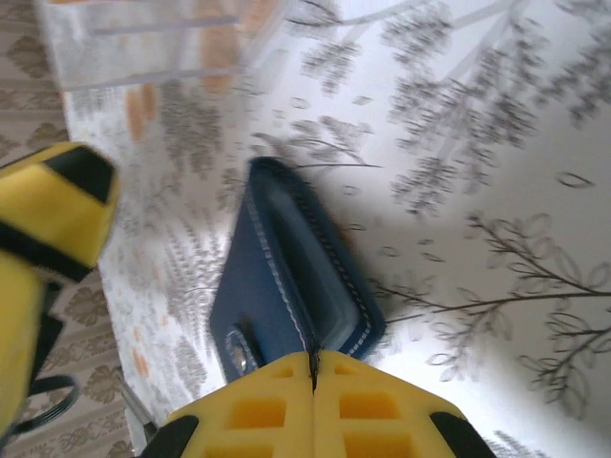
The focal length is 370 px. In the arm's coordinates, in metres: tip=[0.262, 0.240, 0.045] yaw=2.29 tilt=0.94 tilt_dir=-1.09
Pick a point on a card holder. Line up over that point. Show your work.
Card holder: pixel (293, 293)
Where the gripper would land: (358, 348)
Gap right in the picture ≈ -0.014 m
Gap up in the picture ≈ 0.014 m
Picture right, in the arm's axes = (cos(yaw), sin(yaw)) = (cos(2.29), sin(2.29)) = (-0.659, 0.752)
Picture up, in the arm's axes = (-sin(yaw), cos(yaw)) = (-0.752, -0.659)
Move = gap right × picture right + gap up × picture up = -0.014 × (-0.659, 0.752) + 0.014 × (-0.752, -0.659) = (-0.001, -0.020) m
Goal = tip + move = (0.262, 0.240) + (-0.001, -0.020) = (0.261, 0.220) m
Length of the move = √((-0.001)² + (-0.020)²) = 0.02002 m
Lined up before the move (within 0.02 m)? 0.02002 ≥ 0.02, so no
